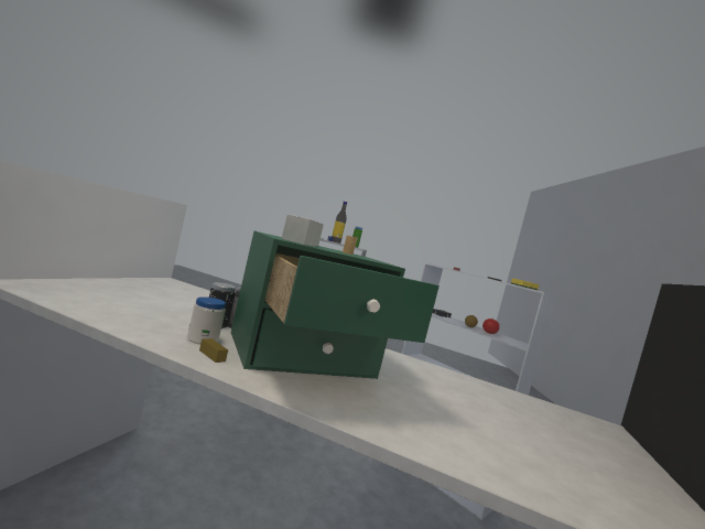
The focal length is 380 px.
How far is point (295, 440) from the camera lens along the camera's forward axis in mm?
2053

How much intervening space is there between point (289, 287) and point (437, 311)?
152.9 centimetres

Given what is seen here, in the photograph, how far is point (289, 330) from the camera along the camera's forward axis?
0.938 metres

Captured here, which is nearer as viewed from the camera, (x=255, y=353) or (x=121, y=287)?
(x=255, y=353)

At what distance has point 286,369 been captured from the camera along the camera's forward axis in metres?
0.965

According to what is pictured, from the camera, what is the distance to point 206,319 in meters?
1.001

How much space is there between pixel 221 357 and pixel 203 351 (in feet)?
0.214

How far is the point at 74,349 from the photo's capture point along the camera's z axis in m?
1.423

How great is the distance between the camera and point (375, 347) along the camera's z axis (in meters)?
1.049

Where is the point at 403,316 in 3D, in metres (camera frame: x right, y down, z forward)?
(0.118, 0.120, 0.862)

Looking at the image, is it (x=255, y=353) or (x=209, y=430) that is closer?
(x=255, y=353)

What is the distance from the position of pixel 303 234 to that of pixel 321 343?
28.8cm

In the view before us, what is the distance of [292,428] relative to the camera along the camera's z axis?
2.170m

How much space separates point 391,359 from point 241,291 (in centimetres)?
56.2

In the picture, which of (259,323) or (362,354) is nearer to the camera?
(259,323)

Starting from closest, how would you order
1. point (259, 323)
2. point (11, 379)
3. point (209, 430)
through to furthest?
point (259, 323) < point (11, 379) < point (209, 430)

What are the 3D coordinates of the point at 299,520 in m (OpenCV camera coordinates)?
(-0.212, 1.016, 1.489)

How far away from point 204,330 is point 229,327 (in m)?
0.220

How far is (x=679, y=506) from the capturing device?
764mm

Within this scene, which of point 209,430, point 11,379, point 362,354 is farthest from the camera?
point 209,430

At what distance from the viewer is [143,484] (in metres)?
1.481

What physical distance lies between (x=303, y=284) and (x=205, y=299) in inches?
16.65

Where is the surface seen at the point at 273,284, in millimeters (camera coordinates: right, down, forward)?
(-189, 49, 899)
